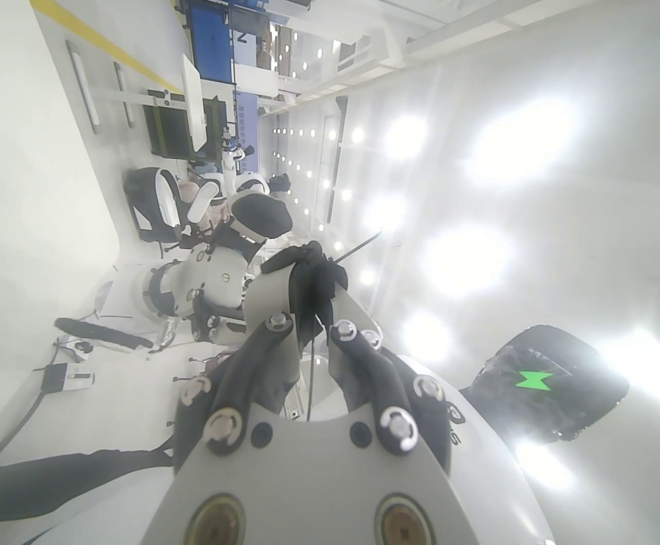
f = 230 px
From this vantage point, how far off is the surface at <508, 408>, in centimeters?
approximately 39.9 centimeters

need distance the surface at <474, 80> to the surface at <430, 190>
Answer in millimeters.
approximately 1679 millimeters

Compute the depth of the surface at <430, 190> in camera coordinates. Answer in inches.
approximately 169.2 inches

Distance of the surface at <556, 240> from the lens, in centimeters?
approximately 311.3 centimeters

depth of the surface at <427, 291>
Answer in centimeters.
approximately 457.7 centimeters

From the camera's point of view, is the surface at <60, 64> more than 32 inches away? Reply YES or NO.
YES

